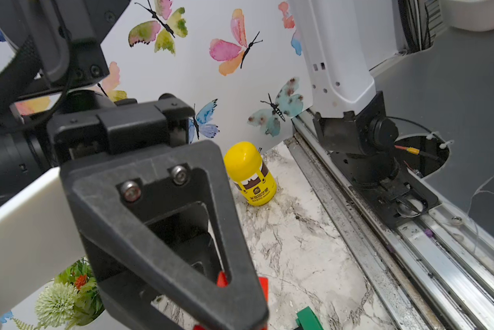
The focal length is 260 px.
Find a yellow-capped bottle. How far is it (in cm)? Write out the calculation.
Location: (248, 170)
Edges: (233, 145), (266, 202)
Size in the image = sqrt((266 - 233)^2 + (202 - 145)^2) = 66 px
Actual size ≈ 13.0 cm
Distance = focal length * actual size / size in the image = 260 * 13.0 / 66 = 51.2 cm
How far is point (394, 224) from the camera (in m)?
0.370
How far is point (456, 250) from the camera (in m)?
0.318
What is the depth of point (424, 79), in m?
0.525
